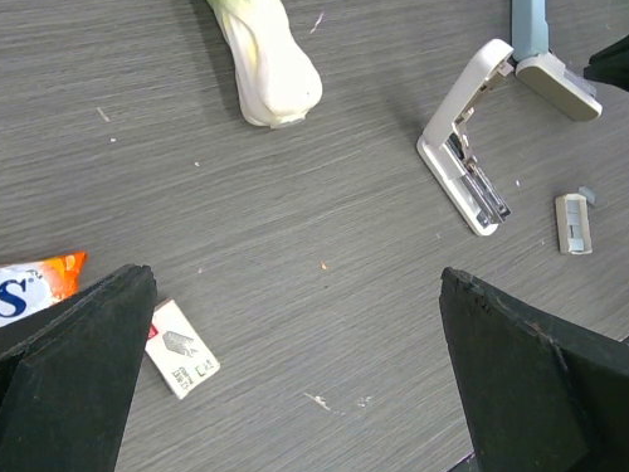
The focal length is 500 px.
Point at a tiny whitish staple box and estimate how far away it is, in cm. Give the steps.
Position in the image: (178, 353)
Edges: (155, 363), (196, 333)
Span in pixels = √((196 − 155)² + (363 − 333)²) = 51 px
True span ≈ 2.9 cm
Depth = focal length × true span / span in pixels = 500 × 2.9 / 51 = 28.4 cm
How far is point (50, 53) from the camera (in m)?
0.312
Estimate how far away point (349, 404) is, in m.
0.363
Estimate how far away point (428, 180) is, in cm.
42.6
